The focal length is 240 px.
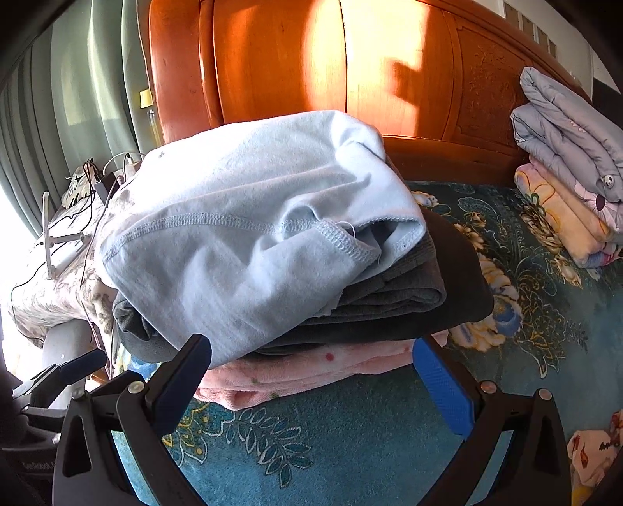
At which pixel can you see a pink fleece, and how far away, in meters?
(303, 374), 0.231 meters

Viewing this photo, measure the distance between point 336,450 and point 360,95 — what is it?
0.61m

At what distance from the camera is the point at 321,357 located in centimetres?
23.0

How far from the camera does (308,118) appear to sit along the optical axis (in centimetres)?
17.4

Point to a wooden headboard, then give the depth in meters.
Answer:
(311, 71), 0.361 meters

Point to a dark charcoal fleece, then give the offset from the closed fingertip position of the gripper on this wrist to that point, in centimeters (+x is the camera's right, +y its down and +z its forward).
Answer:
[460, 287], offset (14.3, -1.7, 7.0)

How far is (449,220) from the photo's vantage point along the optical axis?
0.45 meters

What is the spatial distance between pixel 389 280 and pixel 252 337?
0.09 metres

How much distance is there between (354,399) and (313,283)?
193mm

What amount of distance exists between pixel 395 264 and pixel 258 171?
0.364 feet

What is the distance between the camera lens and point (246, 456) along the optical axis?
7.57 inches

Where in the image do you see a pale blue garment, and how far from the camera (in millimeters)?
(253, 217), 136 millimeters

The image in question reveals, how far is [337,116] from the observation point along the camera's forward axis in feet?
0.56

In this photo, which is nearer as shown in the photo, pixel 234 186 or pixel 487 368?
pixel 234 186

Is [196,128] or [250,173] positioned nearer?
[250,173]

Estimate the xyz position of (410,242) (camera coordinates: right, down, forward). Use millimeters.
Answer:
(51, -13, 117)

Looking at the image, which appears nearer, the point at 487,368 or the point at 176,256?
the point at 176,256

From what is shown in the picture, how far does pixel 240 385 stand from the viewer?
219 mm

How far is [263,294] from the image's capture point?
0.12m

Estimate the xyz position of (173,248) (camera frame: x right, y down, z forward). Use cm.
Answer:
(-8.6, -1.2, 13.0)

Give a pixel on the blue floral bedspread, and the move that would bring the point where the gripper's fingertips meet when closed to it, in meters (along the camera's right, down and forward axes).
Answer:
(350, 440), offset (0.040, 0.150, 0.077)

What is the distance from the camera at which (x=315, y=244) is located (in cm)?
11.6

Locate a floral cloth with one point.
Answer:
[50, 287]
